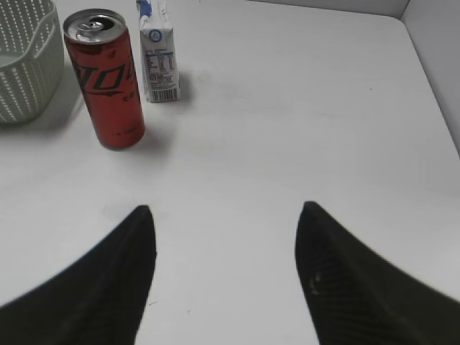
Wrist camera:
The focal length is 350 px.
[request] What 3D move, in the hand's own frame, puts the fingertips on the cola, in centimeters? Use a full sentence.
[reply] Using the gripper's own axes, the move from the fingertips to the cola is 10.6 cm left, 0.7 cm up and 22.7 cm forward.
